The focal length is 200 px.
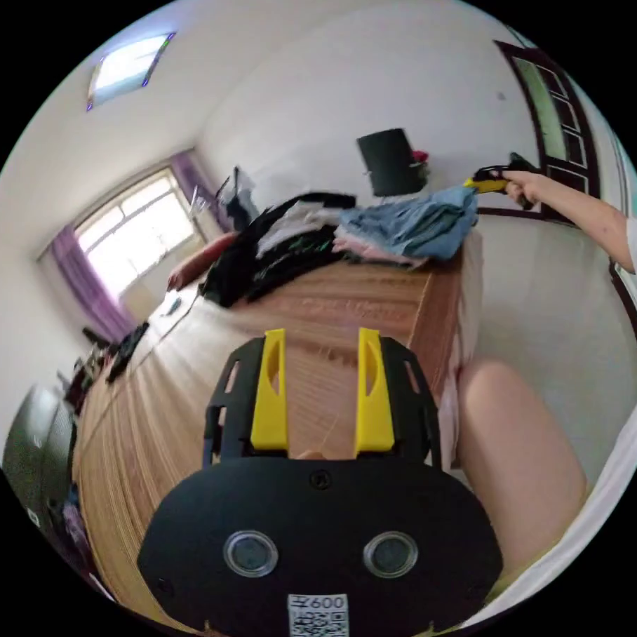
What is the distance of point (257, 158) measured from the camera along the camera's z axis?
7.963ft

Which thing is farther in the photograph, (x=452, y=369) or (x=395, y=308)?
(x=395, y=308)

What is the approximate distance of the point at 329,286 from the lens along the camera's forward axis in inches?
21.07

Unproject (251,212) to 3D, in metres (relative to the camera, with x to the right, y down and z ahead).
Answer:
(-0.949, -1.519, 2.517)

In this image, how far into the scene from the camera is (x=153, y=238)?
113.57 inches

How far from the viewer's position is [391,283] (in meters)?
0.432

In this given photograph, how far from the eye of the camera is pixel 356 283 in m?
0.491

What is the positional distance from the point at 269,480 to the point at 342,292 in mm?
464

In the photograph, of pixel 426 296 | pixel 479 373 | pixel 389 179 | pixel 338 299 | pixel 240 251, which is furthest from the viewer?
pixel 389 179

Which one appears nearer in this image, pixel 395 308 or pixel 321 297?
pixel 395 308

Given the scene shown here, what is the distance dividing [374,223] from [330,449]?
1.728ft

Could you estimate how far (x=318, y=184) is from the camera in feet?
7.778

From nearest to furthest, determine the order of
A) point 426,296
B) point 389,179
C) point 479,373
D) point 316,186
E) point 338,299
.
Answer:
point 479,373 → point 426,296 → point 338,299 → point 389,179 → point 316,186

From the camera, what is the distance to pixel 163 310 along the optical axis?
123.9 cm

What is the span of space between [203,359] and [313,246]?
0.527 meters

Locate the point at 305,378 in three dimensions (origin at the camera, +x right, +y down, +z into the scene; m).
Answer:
(-0.025, 0.114, 0.366)

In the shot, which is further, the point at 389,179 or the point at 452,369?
the point at 389,179

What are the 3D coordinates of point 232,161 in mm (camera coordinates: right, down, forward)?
(-1469, -2712, 2619)

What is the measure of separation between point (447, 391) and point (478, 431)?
7.9 cm

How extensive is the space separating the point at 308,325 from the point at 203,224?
313.3 cm

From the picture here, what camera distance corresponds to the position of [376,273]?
0.484m

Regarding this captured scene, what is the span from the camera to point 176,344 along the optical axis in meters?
0.728

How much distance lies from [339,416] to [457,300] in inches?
11.86
